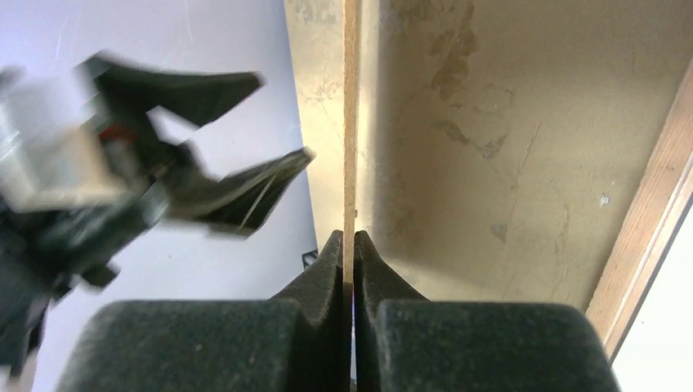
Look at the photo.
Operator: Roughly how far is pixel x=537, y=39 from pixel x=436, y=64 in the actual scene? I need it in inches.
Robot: 3.4 inches
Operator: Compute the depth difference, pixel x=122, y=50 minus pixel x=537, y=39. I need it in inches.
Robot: 7.3 inches
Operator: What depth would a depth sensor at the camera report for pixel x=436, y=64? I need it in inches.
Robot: 11.8 inches
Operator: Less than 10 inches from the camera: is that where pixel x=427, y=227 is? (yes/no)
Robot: No
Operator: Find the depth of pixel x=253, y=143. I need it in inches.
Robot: 21.2 inches
